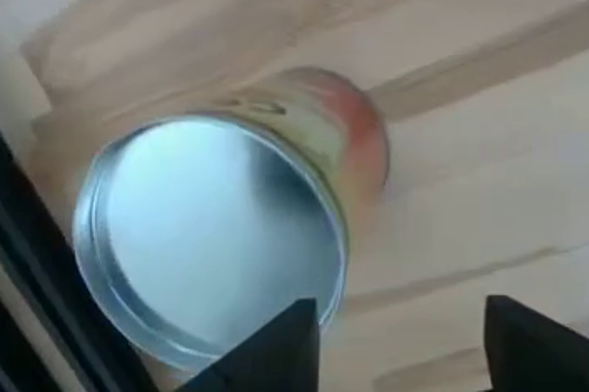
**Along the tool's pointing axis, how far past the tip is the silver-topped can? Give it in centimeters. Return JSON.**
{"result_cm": 2.7}

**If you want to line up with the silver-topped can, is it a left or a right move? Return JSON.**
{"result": "left"}

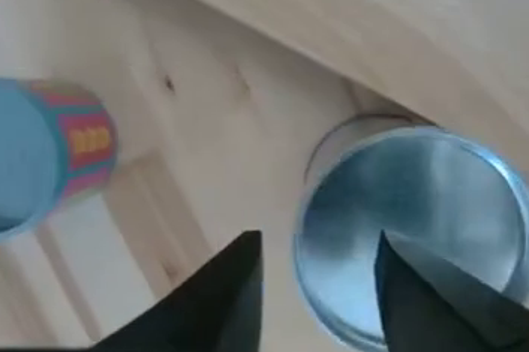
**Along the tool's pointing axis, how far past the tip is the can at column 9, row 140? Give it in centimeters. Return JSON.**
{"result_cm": 8.2}

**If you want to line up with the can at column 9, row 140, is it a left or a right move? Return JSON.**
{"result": "left"}

